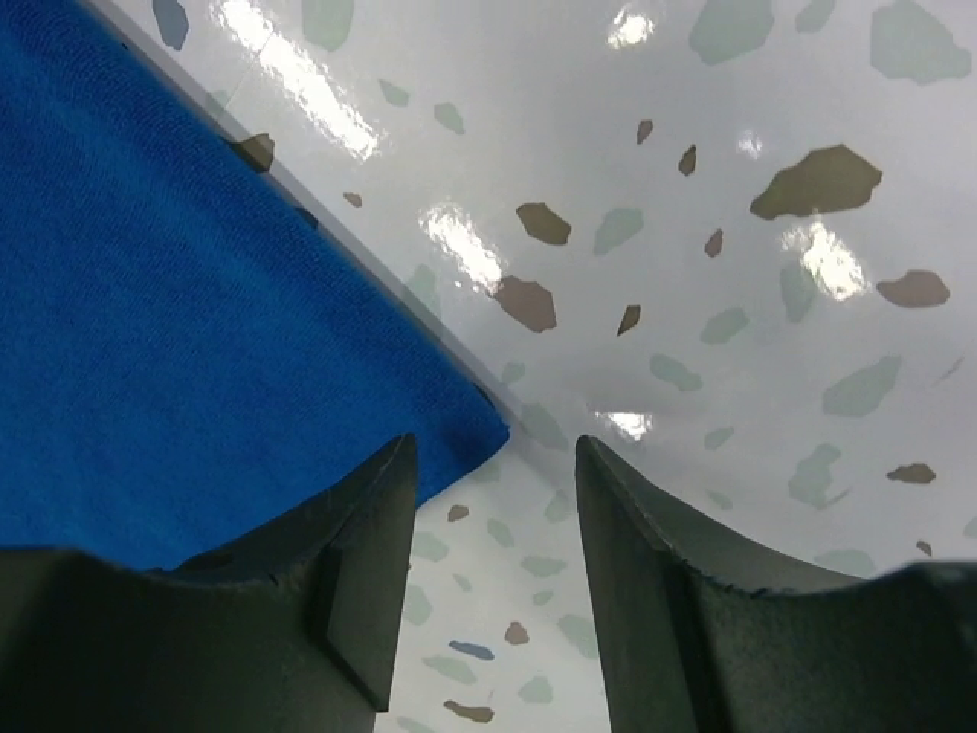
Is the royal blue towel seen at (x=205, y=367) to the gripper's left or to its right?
left

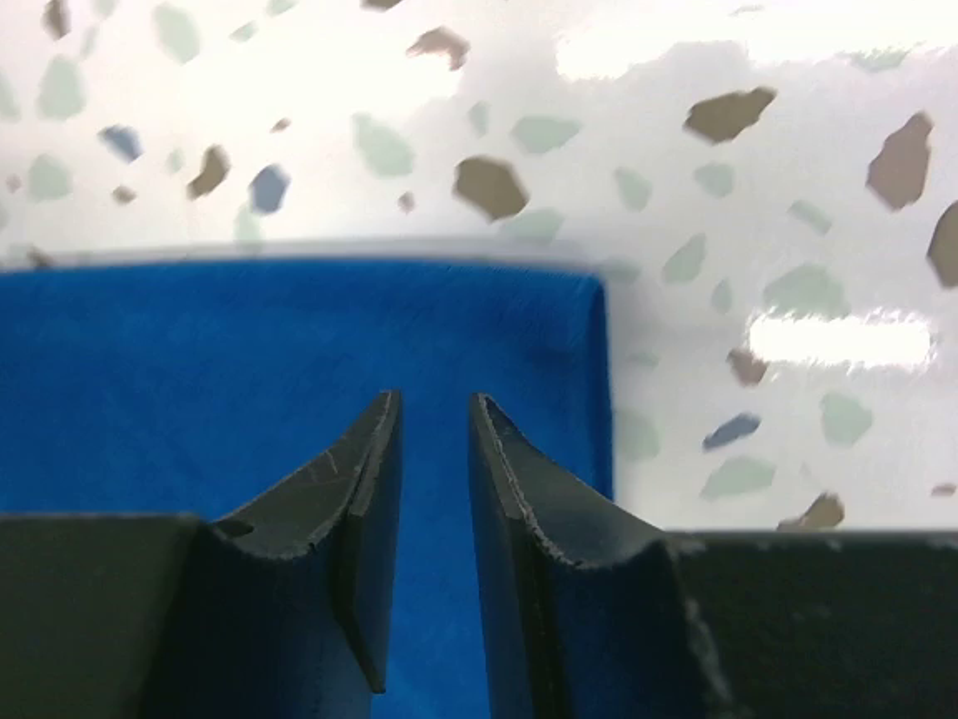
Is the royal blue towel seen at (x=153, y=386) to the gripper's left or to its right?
left

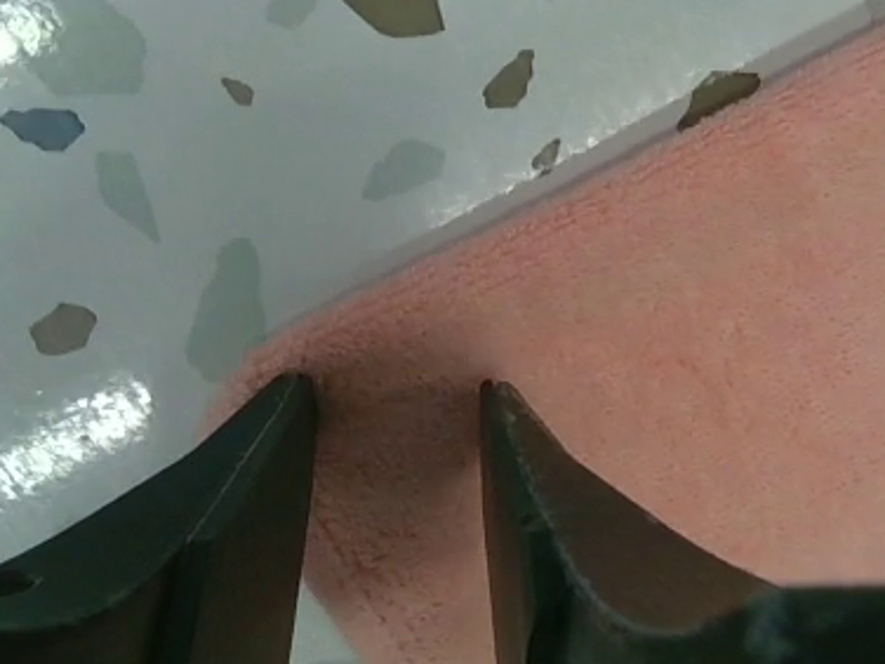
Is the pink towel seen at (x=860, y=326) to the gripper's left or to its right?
right

